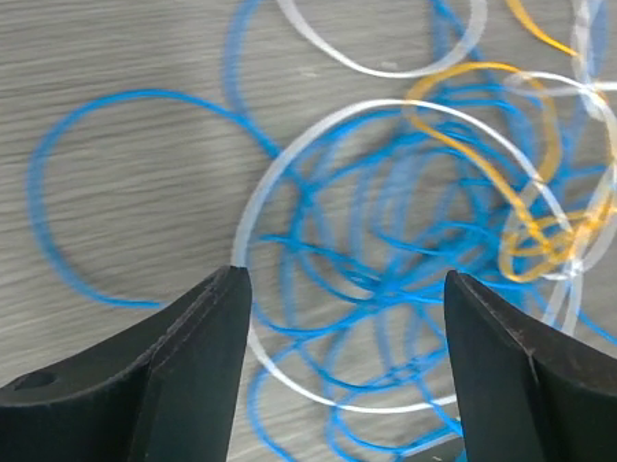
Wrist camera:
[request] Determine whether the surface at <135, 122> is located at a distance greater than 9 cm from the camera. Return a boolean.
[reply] true
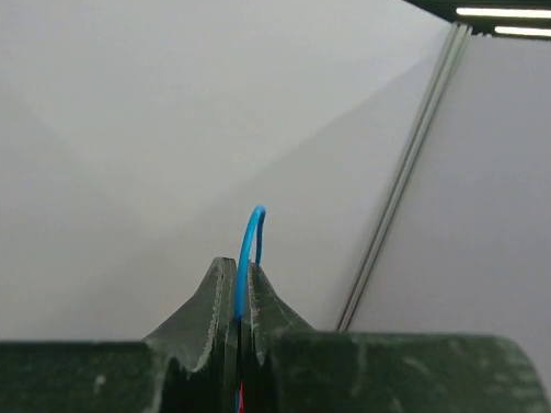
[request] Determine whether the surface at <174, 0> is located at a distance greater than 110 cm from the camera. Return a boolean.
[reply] false
